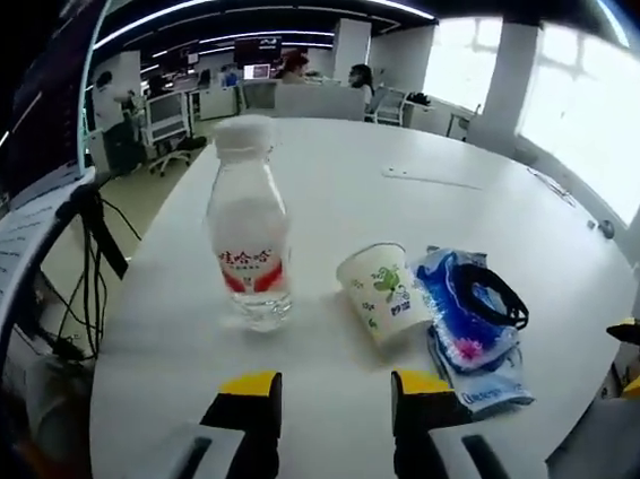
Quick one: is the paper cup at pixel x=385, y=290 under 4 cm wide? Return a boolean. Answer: False
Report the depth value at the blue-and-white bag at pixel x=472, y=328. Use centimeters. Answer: 21.0
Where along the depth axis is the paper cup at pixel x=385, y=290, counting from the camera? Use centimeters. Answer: 19.4
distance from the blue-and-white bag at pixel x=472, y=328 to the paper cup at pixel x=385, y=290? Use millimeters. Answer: 108
